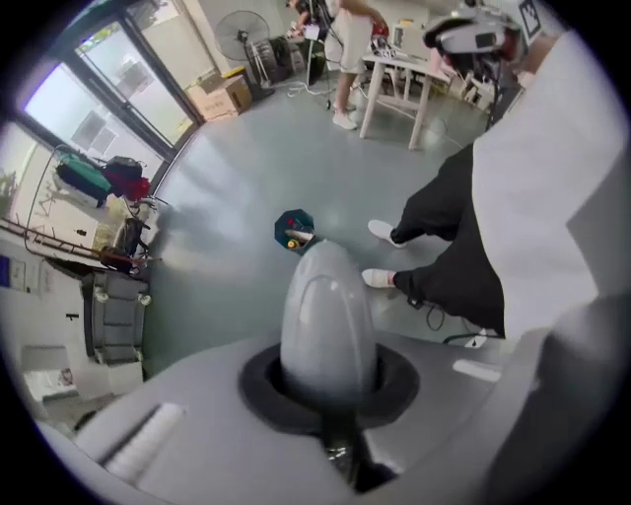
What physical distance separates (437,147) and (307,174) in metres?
1.419

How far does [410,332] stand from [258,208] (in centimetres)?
149.4

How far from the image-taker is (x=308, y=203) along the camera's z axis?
112.7 cm

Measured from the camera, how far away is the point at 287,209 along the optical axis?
3.720ft

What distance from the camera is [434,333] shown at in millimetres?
832

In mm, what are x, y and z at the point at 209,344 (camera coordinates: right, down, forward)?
(-919, 799, 973)

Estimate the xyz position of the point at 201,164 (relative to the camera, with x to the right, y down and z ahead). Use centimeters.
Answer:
(-145.4, -108.2, 142.7)

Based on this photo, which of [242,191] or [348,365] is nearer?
[348,365]

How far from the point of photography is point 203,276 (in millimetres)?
1102

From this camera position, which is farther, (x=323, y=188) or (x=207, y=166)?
(x=207, y=166)

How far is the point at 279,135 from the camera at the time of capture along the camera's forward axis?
1.350m

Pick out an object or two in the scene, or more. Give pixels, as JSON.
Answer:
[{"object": "grey dustpan handle", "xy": [327, 321]}]

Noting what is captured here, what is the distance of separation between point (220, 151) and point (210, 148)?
0.266 m

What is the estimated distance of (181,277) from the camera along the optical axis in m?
1.127

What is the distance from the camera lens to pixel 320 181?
115.8 cm

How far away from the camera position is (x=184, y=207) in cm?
130.4

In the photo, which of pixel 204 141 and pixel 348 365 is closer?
pixel 348 365

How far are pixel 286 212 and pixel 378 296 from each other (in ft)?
2.594
